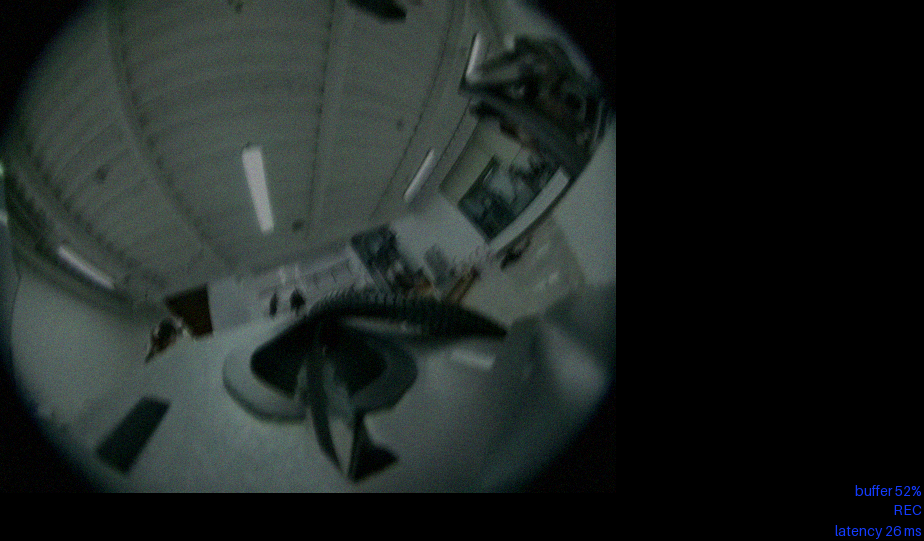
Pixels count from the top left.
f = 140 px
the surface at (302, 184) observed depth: 2.06m.
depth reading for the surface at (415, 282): 5.18m.
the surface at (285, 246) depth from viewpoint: 3.12m.
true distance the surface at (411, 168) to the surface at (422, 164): 0.23m.
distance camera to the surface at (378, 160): 2.23m.
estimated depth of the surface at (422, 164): 2.26m.
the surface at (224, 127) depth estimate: 1.06m.
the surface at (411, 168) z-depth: 2.46m.
